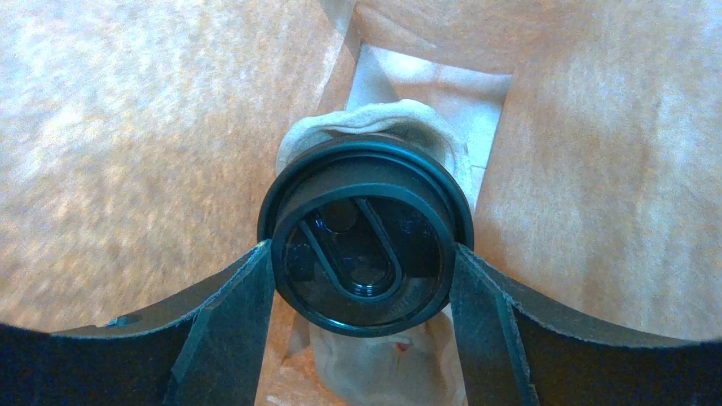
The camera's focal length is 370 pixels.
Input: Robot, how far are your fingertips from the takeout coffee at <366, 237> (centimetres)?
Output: 1.1
